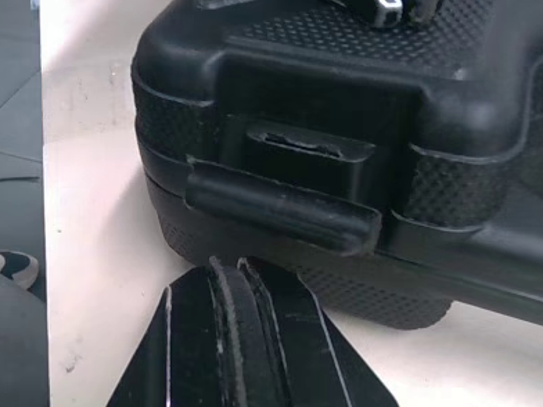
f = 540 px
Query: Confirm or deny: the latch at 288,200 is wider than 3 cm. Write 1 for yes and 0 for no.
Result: 0
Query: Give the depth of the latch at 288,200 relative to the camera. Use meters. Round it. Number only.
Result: 0.09
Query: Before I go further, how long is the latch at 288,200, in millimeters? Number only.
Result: 33
